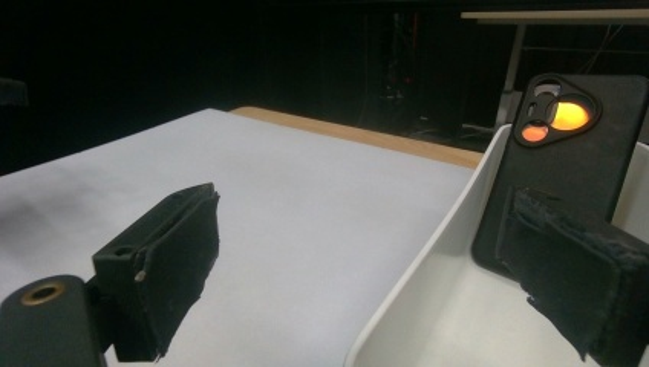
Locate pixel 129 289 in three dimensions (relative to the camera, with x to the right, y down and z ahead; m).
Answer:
(-0.036, 0.020, 0.061)

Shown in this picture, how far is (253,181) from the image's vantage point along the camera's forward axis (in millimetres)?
413

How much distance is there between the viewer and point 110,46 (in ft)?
3.430

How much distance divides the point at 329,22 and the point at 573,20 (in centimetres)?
88.1

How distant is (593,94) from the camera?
247 millimetres

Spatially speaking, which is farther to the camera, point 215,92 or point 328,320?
point 215,92

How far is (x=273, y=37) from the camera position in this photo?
5.077 ft

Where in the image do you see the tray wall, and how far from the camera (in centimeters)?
[427, 259], 15.7 centimeters

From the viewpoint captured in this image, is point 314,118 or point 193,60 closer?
point 193,60

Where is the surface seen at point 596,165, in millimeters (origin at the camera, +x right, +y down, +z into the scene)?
(195, -12, 236)

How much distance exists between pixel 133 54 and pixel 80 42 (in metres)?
0.161

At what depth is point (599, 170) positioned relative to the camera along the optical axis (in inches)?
9.24

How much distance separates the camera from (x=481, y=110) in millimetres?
1912

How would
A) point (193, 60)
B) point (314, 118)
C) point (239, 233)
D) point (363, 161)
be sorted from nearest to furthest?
1. point (239, 233)
2. point (363, 161)
3. point (193, 60)
4. point (314, 118)

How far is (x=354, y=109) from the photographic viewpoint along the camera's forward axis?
161.3 centimetres

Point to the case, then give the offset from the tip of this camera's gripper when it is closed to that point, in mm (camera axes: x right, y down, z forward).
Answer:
(571,156), offset (175, -26, 132)

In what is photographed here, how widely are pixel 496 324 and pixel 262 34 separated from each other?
1587 millimetres

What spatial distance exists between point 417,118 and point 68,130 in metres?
1.852

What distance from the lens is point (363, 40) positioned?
142.6 centimetres
